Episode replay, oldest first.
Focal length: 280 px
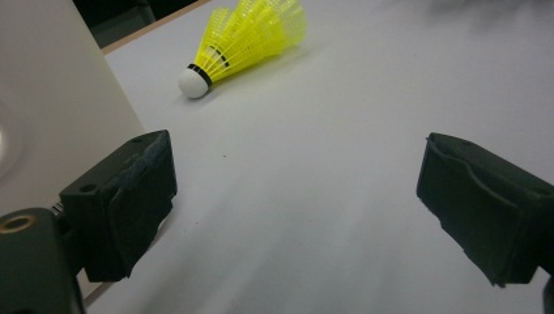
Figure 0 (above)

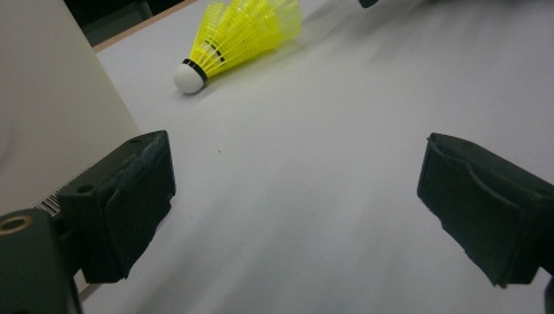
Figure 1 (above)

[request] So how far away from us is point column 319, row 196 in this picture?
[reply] Maybe 0.166m.
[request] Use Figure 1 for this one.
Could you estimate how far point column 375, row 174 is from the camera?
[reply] It's about 0.170m away.
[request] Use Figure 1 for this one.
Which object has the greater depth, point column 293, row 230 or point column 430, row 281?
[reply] The more distant is point column 293, row 230.
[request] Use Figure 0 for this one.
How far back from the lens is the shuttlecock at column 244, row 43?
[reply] It's 0.269m away.
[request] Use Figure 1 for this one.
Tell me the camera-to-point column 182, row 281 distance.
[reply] That's 0.143m.
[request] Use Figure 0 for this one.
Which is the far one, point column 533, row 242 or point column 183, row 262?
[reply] Point column 183, row 262 is the more distant one.
